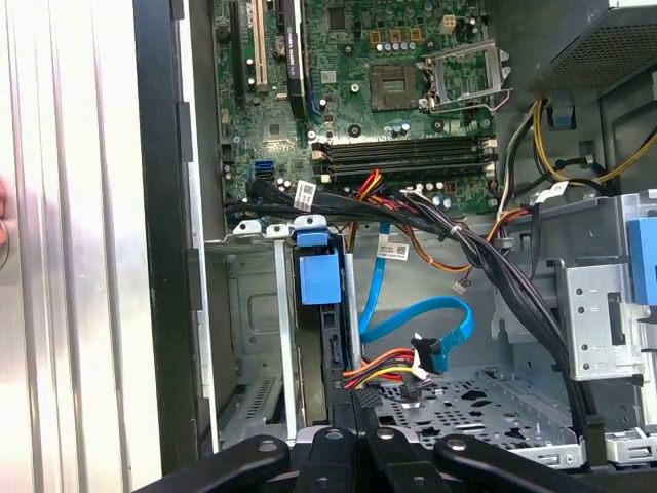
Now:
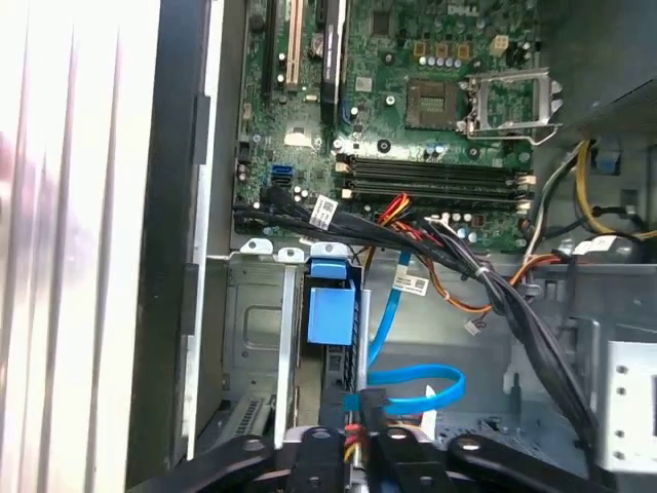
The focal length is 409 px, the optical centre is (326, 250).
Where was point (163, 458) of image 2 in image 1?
[190, 418]
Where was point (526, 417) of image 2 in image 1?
[519, 363]
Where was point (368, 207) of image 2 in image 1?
[347, 189]
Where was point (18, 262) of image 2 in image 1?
[33, 284]
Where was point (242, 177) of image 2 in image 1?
[228, 176]
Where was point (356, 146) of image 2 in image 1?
[329, 134]
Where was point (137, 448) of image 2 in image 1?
[166, 412]
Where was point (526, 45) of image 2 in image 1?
[472, 21]
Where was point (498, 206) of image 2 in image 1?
[466, 172]
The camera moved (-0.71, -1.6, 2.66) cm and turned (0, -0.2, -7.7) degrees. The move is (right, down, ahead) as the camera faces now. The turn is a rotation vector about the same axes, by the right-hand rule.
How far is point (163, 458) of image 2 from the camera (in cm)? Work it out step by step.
Same point in image 1: (190, 418)
Lens distortion: small
With the camera's turn undone = (190, 418) rotated by (0, 0.2, 7.7) degrees = (170, 398)
Parallax in y = 398 − 458 = -60 px
Pixels from centre = 398 − 250 = 148 px
Depth = (focal length × move down − pixels from centre × move ahead) ÷ parallax = (409 × (-1.6) − 148 × 2.66) ÷ (-60) = (-654.4 − 393.68) ÷ (-60) = -1048.08 ÷ (-60) = 17.5 cm
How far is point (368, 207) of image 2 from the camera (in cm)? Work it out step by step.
Same point in image 1: (347, 189)
Lens distortion: small
With the camera's turn undone = (347, 189) rotated by (0, 0.2, 7.7) degrees = (356, 192)
Parallax in y = 192 − 207 = -15 px
Pixels from centre = 192 − 250 = -58 px
Depth = (focal length × move down − pixels from centre × move ahead) ÷ parallax = (409 × (-1.6) − (-58) × 2.66) ÷ (-15) = (-654.4 − (-154.28)) ÷ (-15) = -500.12 ÷ (-15) = 33.3 cm
